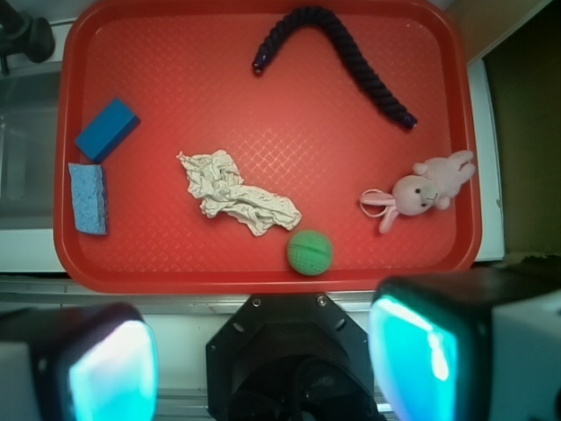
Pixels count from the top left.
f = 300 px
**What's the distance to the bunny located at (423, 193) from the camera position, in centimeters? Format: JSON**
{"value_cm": 28.5}

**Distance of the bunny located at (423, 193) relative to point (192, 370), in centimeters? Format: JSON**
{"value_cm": 28.5}

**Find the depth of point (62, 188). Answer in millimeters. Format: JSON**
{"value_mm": 269}

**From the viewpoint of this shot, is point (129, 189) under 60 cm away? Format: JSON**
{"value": true}

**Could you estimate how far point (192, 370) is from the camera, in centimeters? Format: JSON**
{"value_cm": 28.5}

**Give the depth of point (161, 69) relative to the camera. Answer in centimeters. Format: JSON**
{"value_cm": 30.1}

